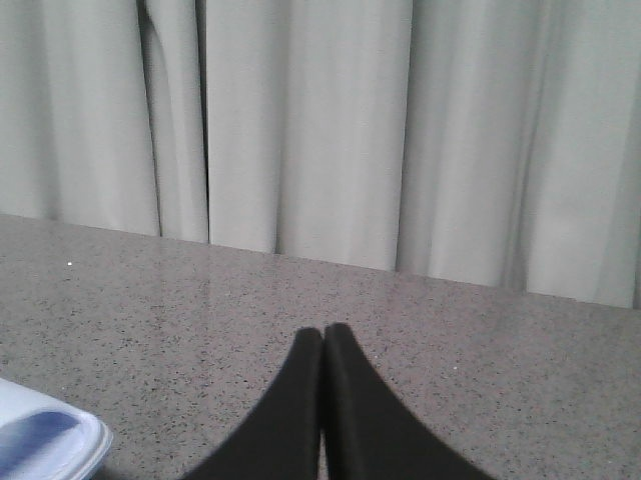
Which one is more in the foreground, the spot at pixel [368, 400] or the spot at pixel [572, 414]?
spot at pixel [368, 400]
Please tell me the depth of the spot at pixel [443, 265] as seen from the camera. Use millimeters.
637
What's the z-distance of the spot at pixel [137, 117] from the camera in millimeters?
656
What is the distance between the camera and the spot at pixel [174, 91] in millimeters?
630
Is the spot at pixel [359, 308] nearer to the point the photo was taken from than the spot at pixel [566, 457]?
no
Distance between the spot at pixel [566, 457] and the spot at pixel [443, 265] please
Use millimeters.
303
